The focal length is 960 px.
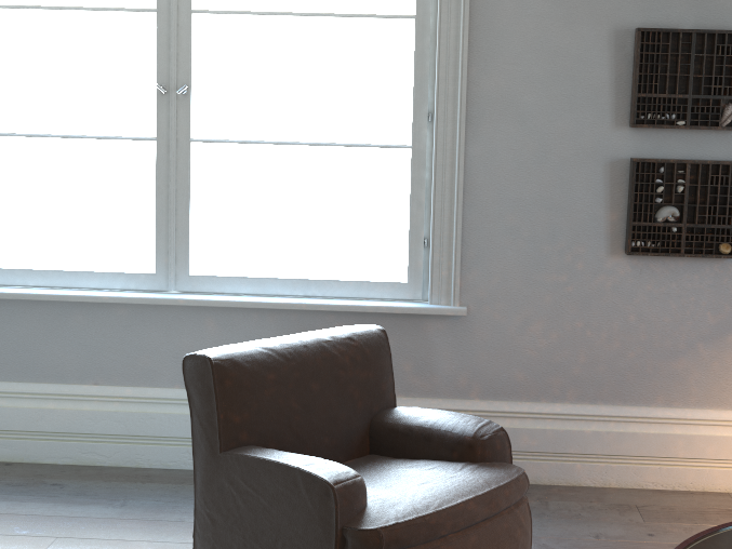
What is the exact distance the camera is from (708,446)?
13.6 ft

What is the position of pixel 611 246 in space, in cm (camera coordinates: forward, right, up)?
(410, 106, 12)

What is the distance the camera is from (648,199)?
4.00 meters

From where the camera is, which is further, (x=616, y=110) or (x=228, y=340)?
(x=228, y=340)

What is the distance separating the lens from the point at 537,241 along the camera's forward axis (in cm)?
412

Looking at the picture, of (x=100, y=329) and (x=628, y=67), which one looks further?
(x=100, y=329)

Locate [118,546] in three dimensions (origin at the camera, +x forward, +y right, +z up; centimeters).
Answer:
(355, -89, -97)

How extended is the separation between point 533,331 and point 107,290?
75.1 inches

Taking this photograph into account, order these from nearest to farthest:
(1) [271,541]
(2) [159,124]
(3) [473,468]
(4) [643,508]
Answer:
1. (1) [271,541]
2. (3) [473,468]
3. (4) [643,508]
4. (2) [159,124]

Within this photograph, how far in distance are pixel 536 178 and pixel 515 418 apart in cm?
106

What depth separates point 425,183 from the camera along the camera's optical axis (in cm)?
416

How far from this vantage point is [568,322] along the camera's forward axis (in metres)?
4.16

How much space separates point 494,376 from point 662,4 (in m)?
1.75

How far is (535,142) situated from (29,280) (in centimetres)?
233

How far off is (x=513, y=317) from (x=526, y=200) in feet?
1.68

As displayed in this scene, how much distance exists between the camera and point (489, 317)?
4188mm

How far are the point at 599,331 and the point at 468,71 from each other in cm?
126

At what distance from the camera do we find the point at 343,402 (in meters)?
3.37

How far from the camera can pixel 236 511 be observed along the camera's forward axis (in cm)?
300

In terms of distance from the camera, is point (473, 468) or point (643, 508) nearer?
point (473, 468)

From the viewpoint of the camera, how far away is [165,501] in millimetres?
3973

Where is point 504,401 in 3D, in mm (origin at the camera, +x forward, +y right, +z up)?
(4225, 610, -557)

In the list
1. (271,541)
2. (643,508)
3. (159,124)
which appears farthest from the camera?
(159,124)
